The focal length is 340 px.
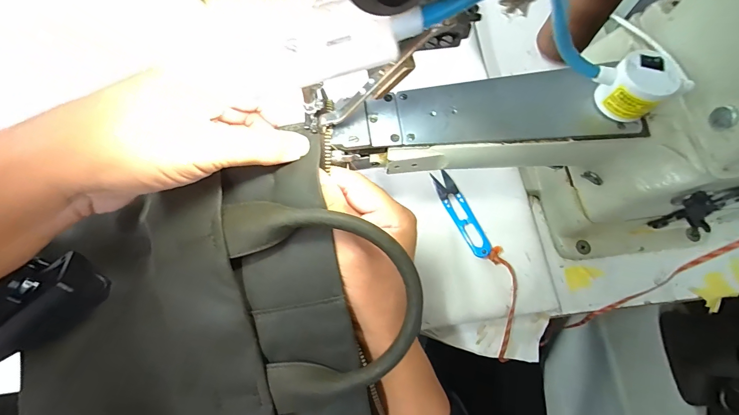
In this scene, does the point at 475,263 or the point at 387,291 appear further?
the point at 475,263

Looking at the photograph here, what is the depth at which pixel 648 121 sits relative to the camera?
0.24 meters

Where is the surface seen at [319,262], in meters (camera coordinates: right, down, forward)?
(-0.031, 0.034, 0.214)

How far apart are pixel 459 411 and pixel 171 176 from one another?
0.25m

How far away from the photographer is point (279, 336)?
22.1cm

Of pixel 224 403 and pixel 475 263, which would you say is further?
pixel 475 263

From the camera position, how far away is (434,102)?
0.24 metres

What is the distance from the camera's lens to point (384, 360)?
20.4 cm

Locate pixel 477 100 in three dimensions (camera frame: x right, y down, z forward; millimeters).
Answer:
(76, -76, 242)

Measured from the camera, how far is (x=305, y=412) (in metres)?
0.23

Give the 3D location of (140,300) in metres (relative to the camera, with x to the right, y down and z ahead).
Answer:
(-0.153, 0.062, 0.228)

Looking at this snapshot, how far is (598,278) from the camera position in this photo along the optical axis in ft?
1.18

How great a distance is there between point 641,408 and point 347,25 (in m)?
0.77

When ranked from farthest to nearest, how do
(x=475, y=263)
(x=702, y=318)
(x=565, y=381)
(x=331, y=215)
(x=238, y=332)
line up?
(x=565, y=381), (x=702, y=318), (x=475, y=263), (x=238, y=332), (x=331, y=215)

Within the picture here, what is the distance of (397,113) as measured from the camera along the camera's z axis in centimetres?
24.0

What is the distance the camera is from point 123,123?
160 millimetres

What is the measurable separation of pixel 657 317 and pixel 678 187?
0.42 m

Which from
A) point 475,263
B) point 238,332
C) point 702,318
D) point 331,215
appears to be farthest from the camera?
point 702,318

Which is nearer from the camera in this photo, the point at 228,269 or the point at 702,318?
the point at 228,269

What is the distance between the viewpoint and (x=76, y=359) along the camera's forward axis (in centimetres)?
21.5

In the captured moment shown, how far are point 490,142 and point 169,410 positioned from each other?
280 millimetres

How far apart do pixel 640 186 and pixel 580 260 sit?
0.13 m

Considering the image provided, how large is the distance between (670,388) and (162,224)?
2.342 ft
